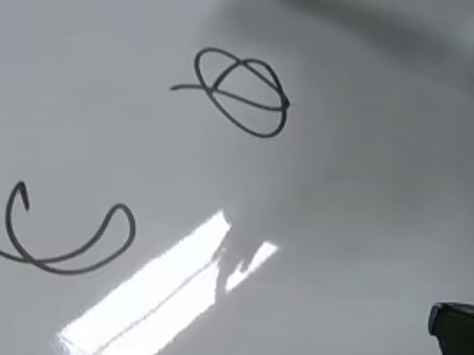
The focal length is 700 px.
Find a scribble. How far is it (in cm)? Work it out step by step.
Location: (253, 65)
Edge pixels: (194, 62), (287, 115)
Size in the image = sqrt((287 - 194)^2 + (115 - 62)^2) = 107 px
Physical size: about 3.5 cm
Distance from the camera = focal length * physical size / size in the image = 700 * 3.5 / 107 = 22.9 cm
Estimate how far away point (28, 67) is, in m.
0.215
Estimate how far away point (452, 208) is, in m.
0.223
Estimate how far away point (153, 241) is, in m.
0.199
